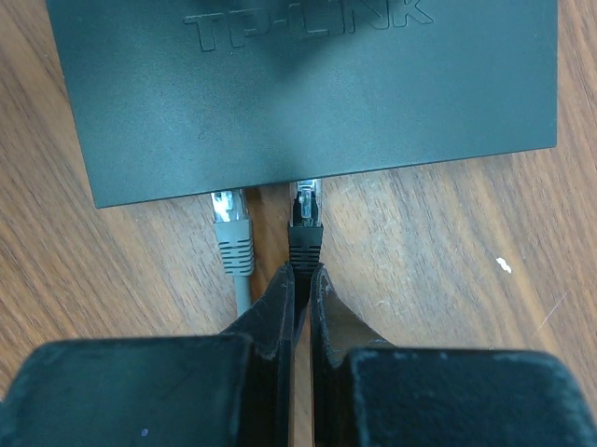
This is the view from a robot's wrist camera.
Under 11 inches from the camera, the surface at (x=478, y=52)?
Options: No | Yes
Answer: Yes
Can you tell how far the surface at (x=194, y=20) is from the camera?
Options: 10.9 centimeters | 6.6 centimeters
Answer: 10.9 centimeters
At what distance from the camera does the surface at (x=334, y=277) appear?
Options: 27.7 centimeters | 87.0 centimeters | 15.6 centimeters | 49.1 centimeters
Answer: 15.6 centimeters
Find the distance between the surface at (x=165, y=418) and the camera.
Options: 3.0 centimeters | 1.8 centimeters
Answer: 3.0 centimeters
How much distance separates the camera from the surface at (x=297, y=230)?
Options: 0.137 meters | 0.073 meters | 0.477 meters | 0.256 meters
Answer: 0.137 meters
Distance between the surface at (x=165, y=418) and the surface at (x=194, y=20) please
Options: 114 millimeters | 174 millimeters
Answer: 114 millimeters
